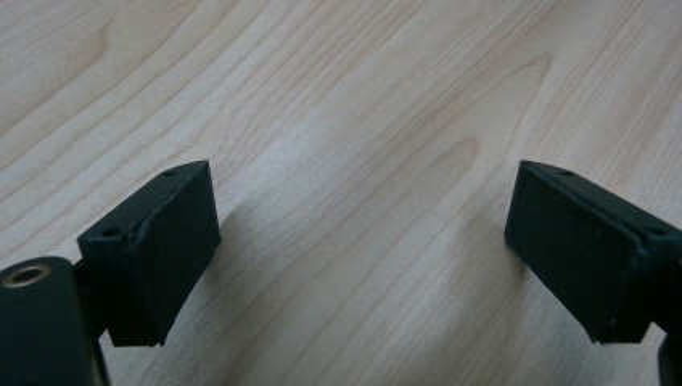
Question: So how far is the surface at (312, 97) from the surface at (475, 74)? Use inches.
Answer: 2.3 in

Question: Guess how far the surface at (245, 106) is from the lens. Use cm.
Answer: 11.8 cm

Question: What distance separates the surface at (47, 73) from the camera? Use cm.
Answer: 12.2 cm

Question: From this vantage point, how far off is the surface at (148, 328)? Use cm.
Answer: 6.5 cm

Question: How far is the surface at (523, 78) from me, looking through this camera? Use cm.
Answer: 12.4 cm

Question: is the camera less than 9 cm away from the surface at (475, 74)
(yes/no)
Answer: no

